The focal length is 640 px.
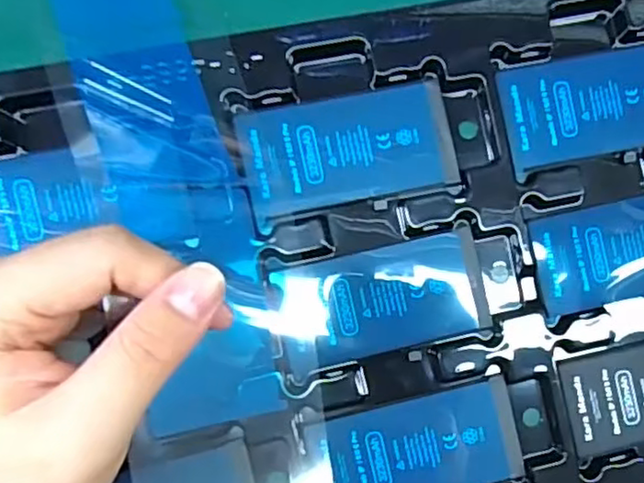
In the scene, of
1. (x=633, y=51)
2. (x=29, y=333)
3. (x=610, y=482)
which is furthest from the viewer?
(x=633, y=51)

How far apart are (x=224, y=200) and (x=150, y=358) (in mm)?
100

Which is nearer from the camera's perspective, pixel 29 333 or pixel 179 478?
pixel 29 333

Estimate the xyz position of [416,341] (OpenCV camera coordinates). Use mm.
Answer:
(40, 42, 263)

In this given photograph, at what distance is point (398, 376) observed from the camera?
0.262m

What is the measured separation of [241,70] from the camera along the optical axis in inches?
10.56

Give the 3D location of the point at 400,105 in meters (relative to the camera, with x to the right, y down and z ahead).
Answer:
(0.034, -0.056, 0.270)

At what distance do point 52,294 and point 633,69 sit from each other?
0.236m

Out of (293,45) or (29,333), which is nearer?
(29,333)

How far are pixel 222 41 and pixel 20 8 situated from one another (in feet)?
0.249

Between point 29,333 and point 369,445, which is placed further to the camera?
point 369,445

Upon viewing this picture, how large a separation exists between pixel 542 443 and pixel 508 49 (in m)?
0.167

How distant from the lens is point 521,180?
0.868 ft

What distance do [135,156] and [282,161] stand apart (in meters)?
0.056

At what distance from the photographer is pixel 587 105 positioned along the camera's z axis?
0.266 metres

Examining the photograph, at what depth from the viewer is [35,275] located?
189 millimetres

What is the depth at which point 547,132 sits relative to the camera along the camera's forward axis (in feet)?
0.870

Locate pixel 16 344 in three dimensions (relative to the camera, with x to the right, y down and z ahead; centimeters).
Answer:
(-8.1, 2.9, 19.0)

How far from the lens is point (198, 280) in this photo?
0.194m

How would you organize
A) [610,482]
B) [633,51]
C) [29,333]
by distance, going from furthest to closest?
[633,51], [610,482], [29,333]

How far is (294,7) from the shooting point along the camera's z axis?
0.276 metres

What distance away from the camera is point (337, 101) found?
0.895 ft

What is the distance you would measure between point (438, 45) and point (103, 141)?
0.446 ft
